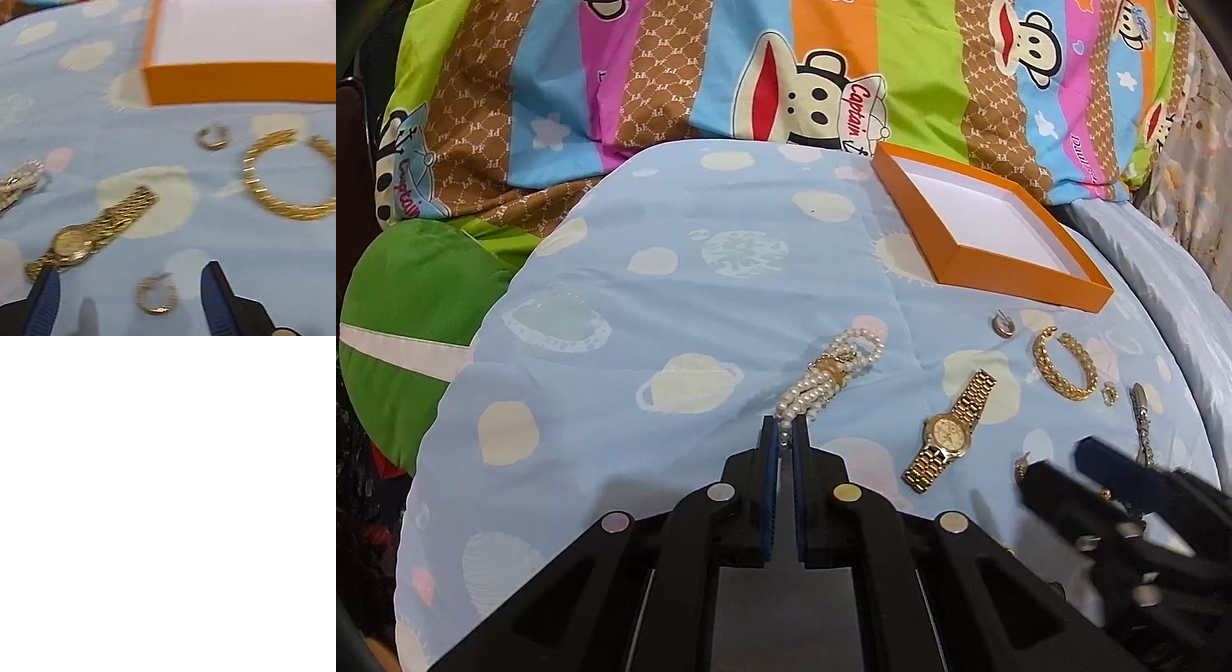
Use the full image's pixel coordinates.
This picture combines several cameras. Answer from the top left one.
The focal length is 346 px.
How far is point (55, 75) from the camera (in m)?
0.29
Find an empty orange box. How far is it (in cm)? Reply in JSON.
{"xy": [286, 83], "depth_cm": 19.6}
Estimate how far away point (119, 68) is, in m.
0.27
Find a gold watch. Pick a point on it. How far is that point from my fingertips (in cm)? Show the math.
Where the fingertips would meet: pixel (134, 284), depth ≈ 12.9 cm
Gold watch: pixel (91, 234), depth ≈ 17.6 cm
Ahead = object depth - fingertip depth = 17.6 - 12.9 = 4.7 cm
Right of the fingertips ≈ -2.2 cm
Down from the fingertips ≈ -1.3 cm
Total distance = √(ahead² + right² + down²) = √(4.7² + (-2.2)² + (-1.3)²) = 5.3 cm
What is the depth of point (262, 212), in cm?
16.3
